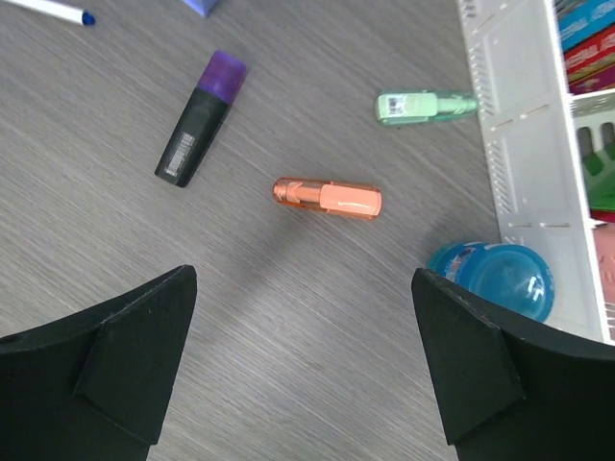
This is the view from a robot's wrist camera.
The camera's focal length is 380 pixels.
From the hand's current position, the white rack at (511,36) is to the right.
The lateral correction needed for the orange highlighter at (356,201) is to the right.
The z-distance from the camera to the orange highlighter at (356,201) is 291 mm.
Horizontally, the purple highlighter at (208,106) is offset from the gripper to the left.
